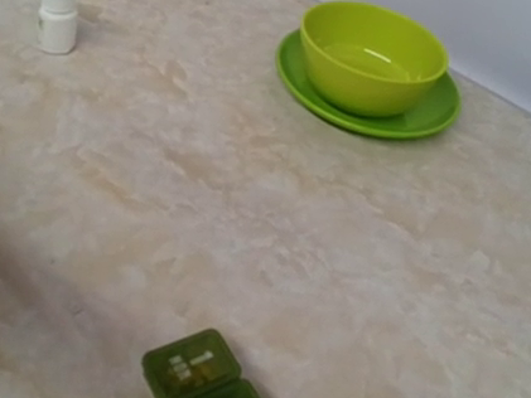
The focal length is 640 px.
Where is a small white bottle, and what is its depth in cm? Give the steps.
Location: (57, 10)
Edge pixels: (39, 17), (77, 17)
Size in pixels = 77 - 39 = 38 px
True size ≈ 2.8 cm
Depth = focal length * true size / size in pixels = 640 * 2.8 / 38 = 47.2 cm
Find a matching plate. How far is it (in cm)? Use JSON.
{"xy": [435, 111], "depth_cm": 48.7}
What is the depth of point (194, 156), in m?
0.42
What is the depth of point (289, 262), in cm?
37.2
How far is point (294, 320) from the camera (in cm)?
34.4
